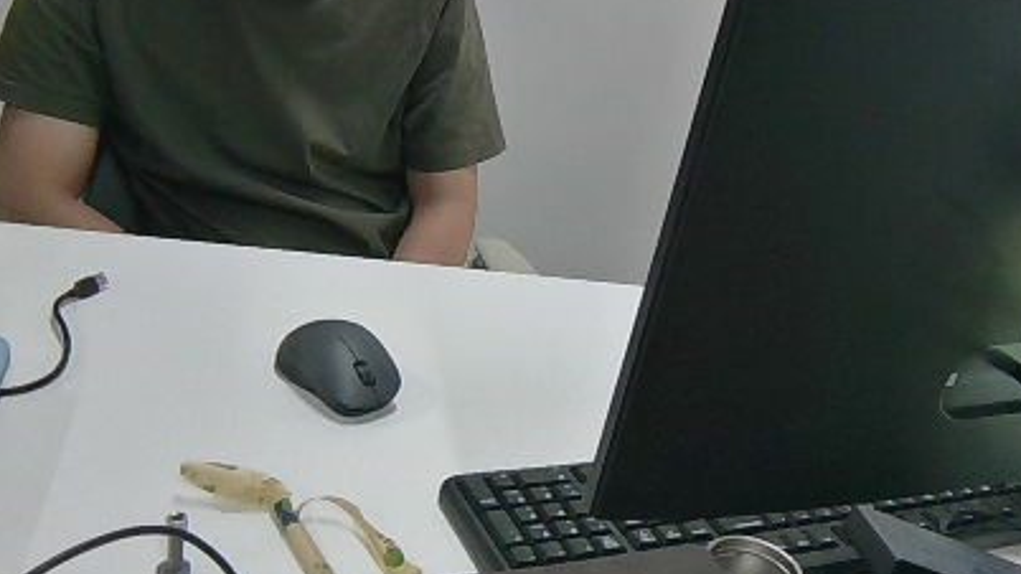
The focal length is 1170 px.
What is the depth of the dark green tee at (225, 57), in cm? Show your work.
Real size: about 49.8 cm
Opposite edges: (3, 30), (492, 90)
Apparent size = sqrt((492 - 3)^2 + (90 - 30)^2) = 493 px
Depth = focal length * real size / apparent size = 1170 * 49.8 / 493 = 118.2 cm
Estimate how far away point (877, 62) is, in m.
0.456
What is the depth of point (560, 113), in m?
2.357
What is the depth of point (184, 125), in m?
1.195
